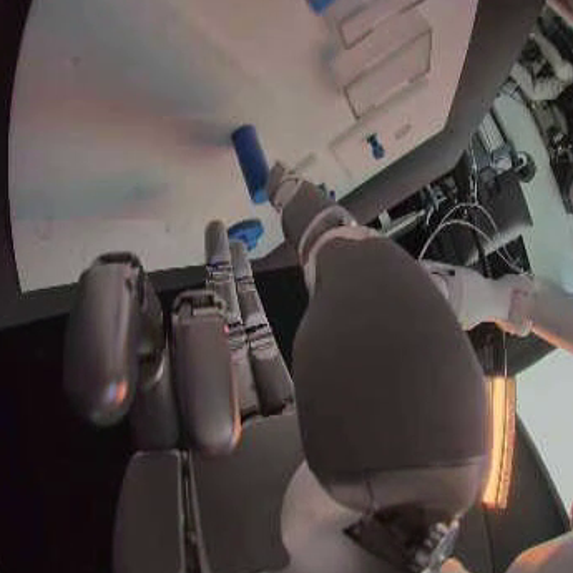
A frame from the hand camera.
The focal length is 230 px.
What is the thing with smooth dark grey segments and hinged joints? A robotic hand
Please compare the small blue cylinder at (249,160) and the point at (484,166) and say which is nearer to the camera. small blue cylinder at (249,160)
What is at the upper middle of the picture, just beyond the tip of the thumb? A blue cylinder
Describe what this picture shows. A grey robotic hand is held palm-up near a pale surface with several blue pieces on it, with cables and other equipment off to the right.
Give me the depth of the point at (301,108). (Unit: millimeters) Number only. 143
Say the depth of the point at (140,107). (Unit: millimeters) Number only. 85
